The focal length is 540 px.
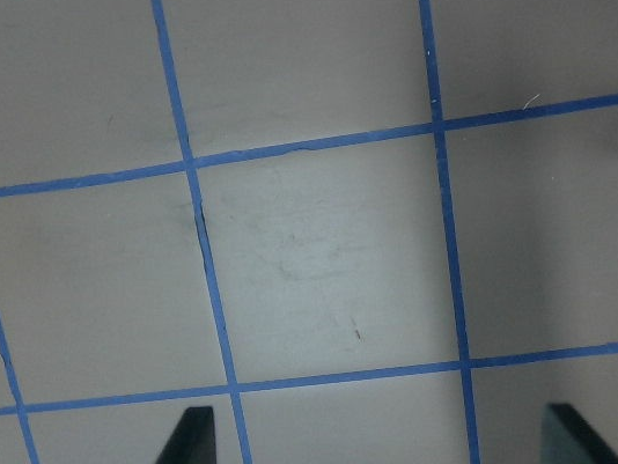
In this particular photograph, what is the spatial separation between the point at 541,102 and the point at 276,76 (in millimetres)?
245

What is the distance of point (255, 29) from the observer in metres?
0.493

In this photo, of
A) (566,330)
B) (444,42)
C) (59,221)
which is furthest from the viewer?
(59,221)

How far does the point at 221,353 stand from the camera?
565 millimetres

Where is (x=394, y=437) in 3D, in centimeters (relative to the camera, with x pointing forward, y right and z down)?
(56.2, 8.9, 21.6)

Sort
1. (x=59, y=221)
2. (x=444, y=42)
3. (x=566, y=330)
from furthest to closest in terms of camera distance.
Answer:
(x=59, y=221)
(x=566, y=330)
(x=444, y=42)

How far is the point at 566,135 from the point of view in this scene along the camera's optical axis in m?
0.480

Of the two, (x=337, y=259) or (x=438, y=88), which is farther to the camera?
(x=337, y=259)

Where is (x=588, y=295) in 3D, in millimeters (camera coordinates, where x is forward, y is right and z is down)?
(508, 271, 62)

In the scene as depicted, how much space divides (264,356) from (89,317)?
0.615 ft

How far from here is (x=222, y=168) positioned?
1.718ft

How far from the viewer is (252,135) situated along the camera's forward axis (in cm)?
51.4

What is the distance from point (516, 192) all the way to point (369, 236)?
14.5cm

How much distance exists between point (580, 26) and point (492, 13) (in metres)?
0.078

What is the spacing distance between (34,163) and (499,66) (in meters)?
0.458

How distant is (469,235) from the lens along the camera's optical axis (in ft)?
1.671

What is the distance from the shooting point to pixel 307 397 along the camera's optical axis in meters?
0.564

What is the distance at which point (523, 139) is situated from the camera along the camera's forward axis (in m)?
0.485

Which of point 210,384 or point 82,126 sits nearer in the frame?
point 82,126

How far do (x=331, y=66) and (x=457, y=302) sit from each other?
0.258 m

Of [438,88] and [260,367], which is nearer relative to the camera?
[438,88]

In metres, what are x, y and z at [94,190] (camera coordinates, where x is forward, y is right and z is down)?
(0.543, -0.213, -0.042)

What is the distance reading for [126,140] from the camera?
529 millimetres
